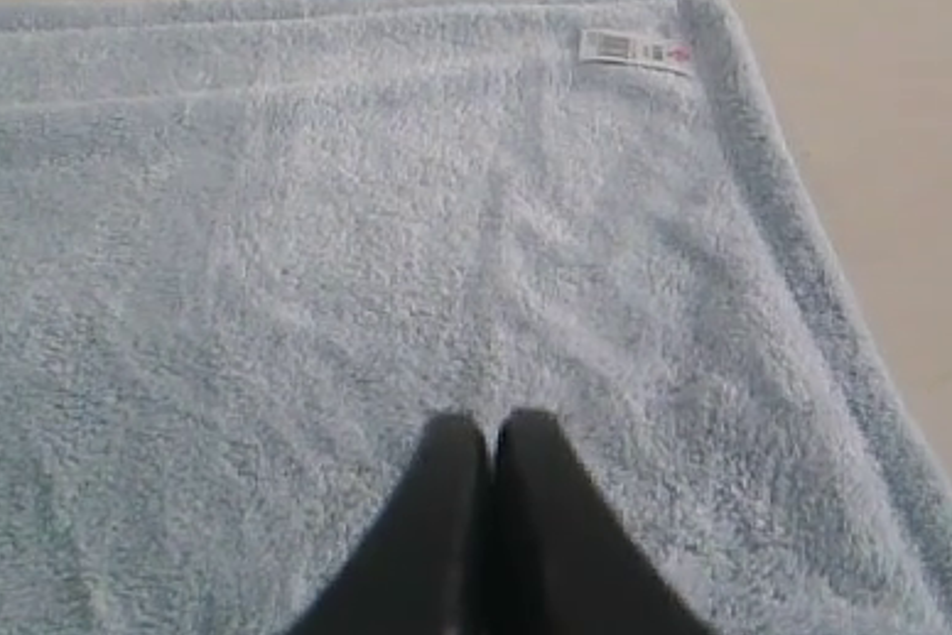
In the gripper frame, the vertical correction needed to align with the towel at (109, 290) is 3.7 in down.
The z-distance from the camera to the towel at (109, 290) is 15.0 in.
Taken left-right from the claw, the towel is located 4.7 in left.
